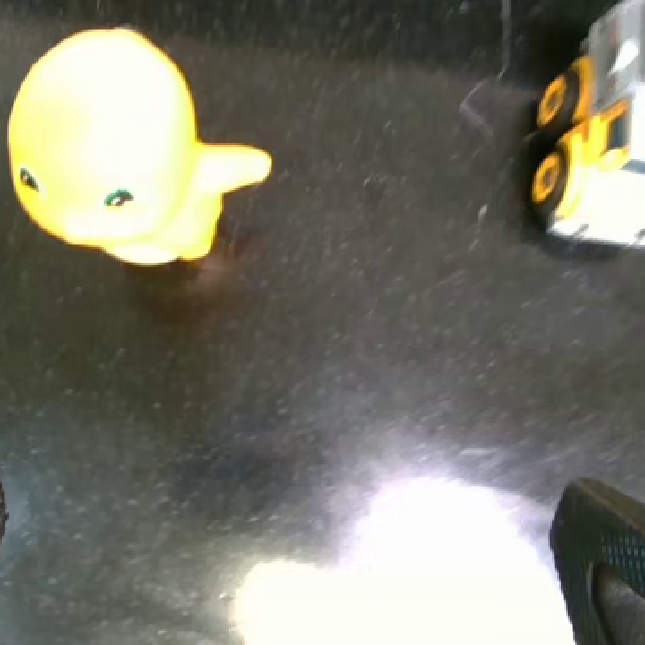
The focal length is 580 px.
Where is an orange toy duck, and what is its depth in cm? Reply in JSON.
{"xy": [122, 171], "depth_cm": 17.5}
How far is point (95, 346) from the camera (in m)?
0.293
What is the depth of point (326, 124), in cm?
31.0
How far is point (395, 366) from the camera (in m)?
0.290
